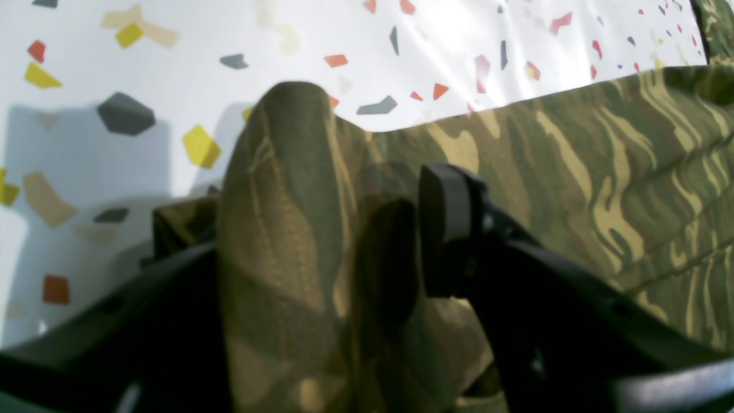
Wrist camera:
Question: What depth does the camera see the spot at pixel (372,18) at? [centimetres] Round it. Leave out the unit.
Answer: 13

Question: Compare the depth of the spot at pixel (112,272) and the spot at pixel (361,30). Which is farther?
Answer: spot at pixel (361,30)

Question: Figure out whether the spot at pixel (245,103) or the spot at pixel (551,105) is nearer the camera.
Answer: spot at pixel (245,103)

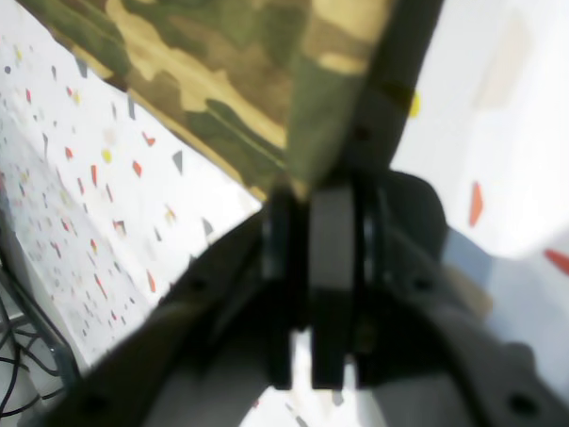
Question: What depth does the camera see the spot at pixel (265,167) at? [centimetres] Round it. Leave out the unit.
Answer: 13

Question: Compare the depth of the spot at pixel (129,71) and the spot at pixel (452,171). Which is farther?
Answer: spot at pixel (129,71)

Question: Figure out whether the spot at pixel (103,80) or the spot at pixel (499,48) is nearer the camera.
Answer: spot at pixel (499,48)

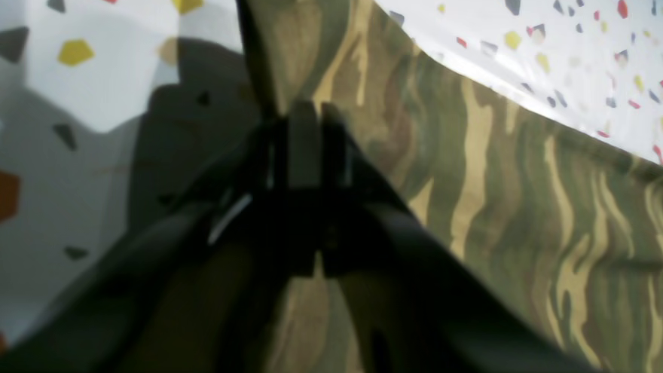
Question: What depth does the camera see the spot at pixel (531,48) at? [centimetres] Round it. Leave out the unit.
Answer: 22

Question: Compare the depth of the spot at pixel (94,226) and the spot at pixel (461,27). Which is farther?
Answer: spot at pixel (461,27)

Question: Figure out whether the spot at pixel (654,189) or the spot at pixel (58,159) is nearer the camera.
Answer: spot at pixel (58,159)

